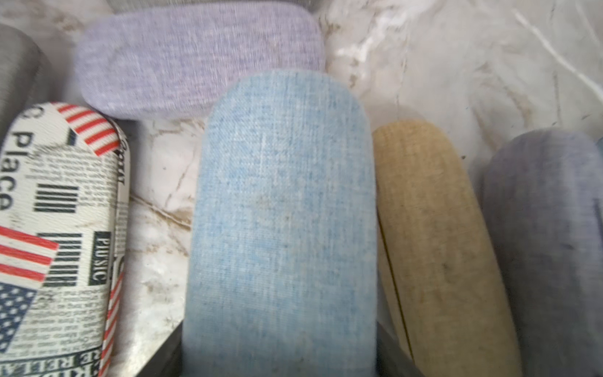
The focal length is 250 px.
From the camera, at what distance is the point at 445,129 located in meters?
0.198

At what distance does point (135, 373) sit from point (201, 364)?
116mm

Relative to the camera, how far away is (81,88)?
13.8cm

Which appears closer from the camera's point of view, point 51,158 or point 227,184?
point 227,184

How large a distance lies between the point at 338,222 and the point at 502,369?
0.454ft

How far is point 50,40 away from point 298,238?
0.784 ft

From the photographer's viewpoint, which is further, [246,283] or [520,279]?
[520,279]

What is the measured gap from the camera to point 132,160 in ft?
0.521

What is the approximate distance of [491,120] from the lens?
8.09 inches

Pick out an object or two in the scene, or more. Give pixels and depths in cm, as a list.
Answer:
- light-blue fabric oblong case (282,197): 7.3 cm

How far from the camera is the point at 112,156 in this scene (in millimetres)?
137

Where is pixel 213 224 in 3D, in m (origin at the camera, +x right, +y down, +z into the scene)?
(-0.027, 0.010, 0.072)

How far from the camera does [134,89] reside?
0.140 metres

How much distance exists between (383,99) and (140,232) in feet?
0.642

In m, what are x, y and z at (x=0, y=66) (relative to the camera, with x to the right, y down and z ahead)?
(-0.175, -0.066, 0.125)

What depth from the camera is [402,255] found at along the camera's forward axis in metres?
0.144

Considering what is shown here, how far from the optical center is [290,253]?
0.231ft

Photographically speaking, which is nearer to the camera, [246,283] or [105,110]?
[246,283]
